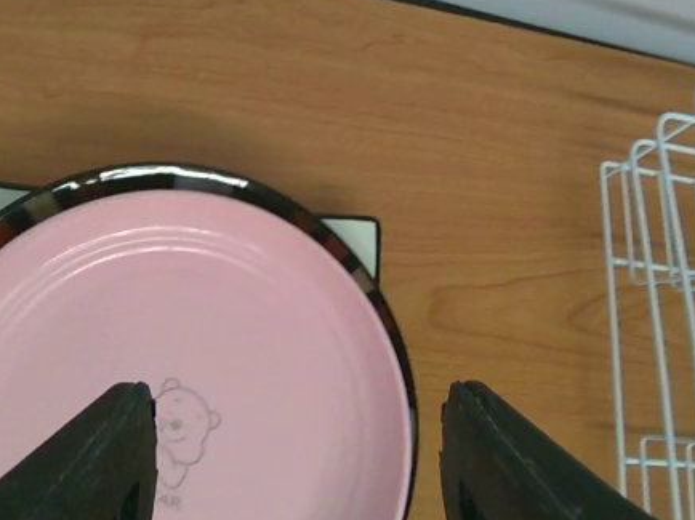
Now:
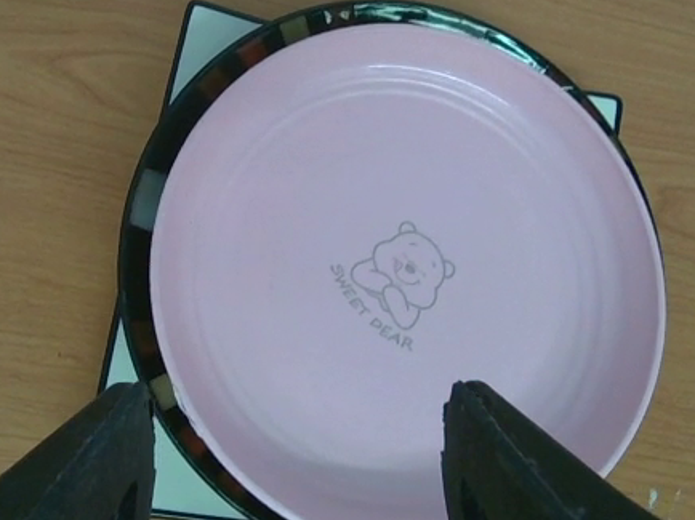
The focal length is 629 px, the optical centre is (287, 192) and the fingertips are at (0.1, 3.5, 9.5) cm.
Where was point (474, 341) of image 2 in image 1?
[245, 486]
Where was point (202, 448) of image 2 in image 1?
out of view
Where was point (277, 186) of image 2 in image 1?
[36, 362]
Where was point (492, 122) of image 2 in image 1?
[249, 269]
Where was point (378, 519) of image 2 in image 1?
out of view
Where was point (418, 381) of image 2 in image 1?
out of view
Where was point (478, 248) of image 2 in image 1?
[242, 394]
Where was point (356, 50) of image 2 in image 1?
[105, 219]
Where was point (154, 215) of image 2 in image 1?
out of view
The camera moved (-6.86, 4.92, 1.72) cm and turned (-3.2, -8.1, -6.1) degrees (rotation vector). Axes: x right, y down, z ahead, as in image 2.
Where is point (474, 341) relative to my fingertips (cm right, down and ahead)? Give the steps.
Same point in image 1: (245, 486)
Lens distortion: small
With the camera's turn undone = (245, 486) rotated by (3.2, 8.1, 6.1) degrees = (305, 442)
Disparity in x = 305 - 474 = -169 px
Pixels from centre = 305 - 287 = 18 px
Depth = (focal length · move right - pixels from centre · move ahead) / disparity = (629 · (-6.86) - 18 · 1.72) / (-169) = (-4314.94 - 30.96) / (-169) = -4345.9 / (-169) = 25.7 cm
Right of the camera = (x - centre x) · depth / focal length = (474 - 287) · 25.7 / 629 = 7.6 cm
Down from the camera = (y - centre y) · depth / focal length = (341 - 192) · 25.7 / 629 = 6.1 cm
Offset = (right, down, depth) - fingertips = (7.6, 6.1, 25.7) - (0.1, 3.5, 9.5) = (7.5, 2.6, 16.2) cm
Between the fingers? no
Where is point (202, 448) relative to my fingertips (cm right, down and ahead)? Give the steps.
Same point in image 1: out of view, so can't triangulate
Depth ≈ 22.0 cm
Right of the camera = (x - centre x) · depth / focal length = (202 - 287) · 22.0 / 629 = -3.0 cm
Down from the camera = (y - centre y) · depth / focal length = (448 - 192) · 22.0 / 629 = 9.0 cm
Offset = (right, down, depth) - fingertips = (-3.0, 9.0, 22.0) - (0.1, 3.5, 9.5) = (-3.1, 5.5, 12.5) cm
Between the fingers? no
